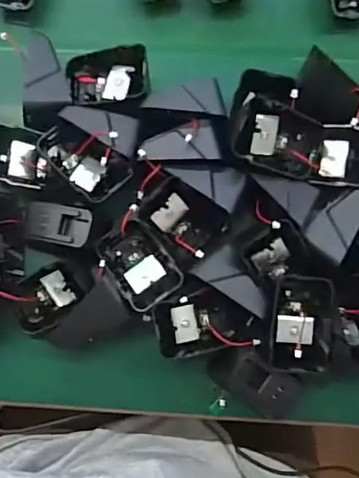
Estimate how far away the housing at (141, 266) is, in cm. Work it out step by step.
Edges: (117, 233), (163, 300)
Actual span ~ 6.3 cm
Apparent span = sqrt((163 - 117)**2 + (300 - 233)**2) = 81 px
Focal length ~ 500 px
Distance = focal length * actual span / apparent span = 500 * 6.3 / 81 = 38.9 cm
